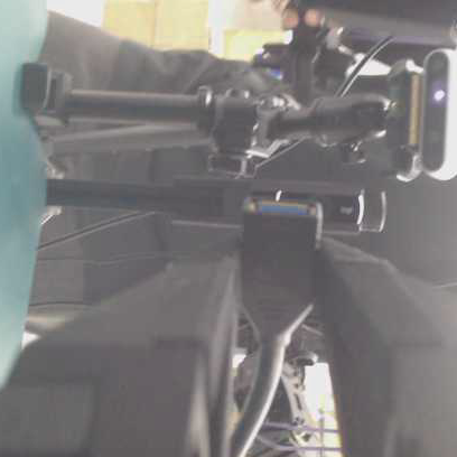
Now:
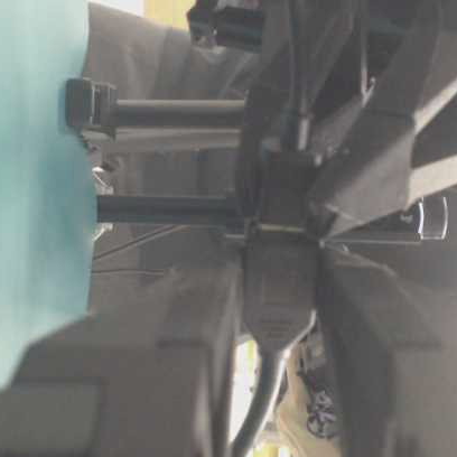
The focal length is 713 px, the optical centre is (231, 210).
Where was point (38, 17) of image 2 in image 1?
out of view
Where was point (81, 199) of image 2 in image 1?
[31, 182]
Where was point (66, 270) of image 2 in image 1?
[14, 252]
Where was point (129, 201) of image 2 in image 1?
[79, 187]
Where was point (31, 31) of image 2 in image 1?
out of view
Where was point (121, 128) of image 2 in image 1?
[75, 116]
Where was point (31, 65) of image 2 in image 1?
out of view
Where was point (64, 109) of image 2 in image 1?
[19, 94]
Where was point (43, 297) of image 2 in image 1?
out of view
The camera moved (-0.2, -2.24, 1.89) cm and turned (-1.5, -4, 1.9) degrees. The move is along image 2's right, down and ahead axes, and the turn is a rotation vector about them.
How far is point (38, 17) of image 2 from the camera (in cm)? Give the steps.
Match in image 1: out of view, so can't triangulate
Depth by eye ≈ 47.1 cm
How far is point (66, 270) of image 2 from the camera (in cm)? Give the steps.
Match in image 1: (14, 252)
Lens distortion: small
Without the rotation = (14, 252) rotated by (1.5, 4, -1.9) degrees = (69, 239)
Disparity in y = 239 - 270 = -31 px
Pixels from centre = 239 - 210 = 29 px
Depth = (focal length · move down - pixels from centre · move ahead) / disparity = (713 · (-2.24) - 29 · 1.89) / (-31) = (-1597.12 - 54.81) / (-31) = -1651.93 / (-31) = 53.3 cm
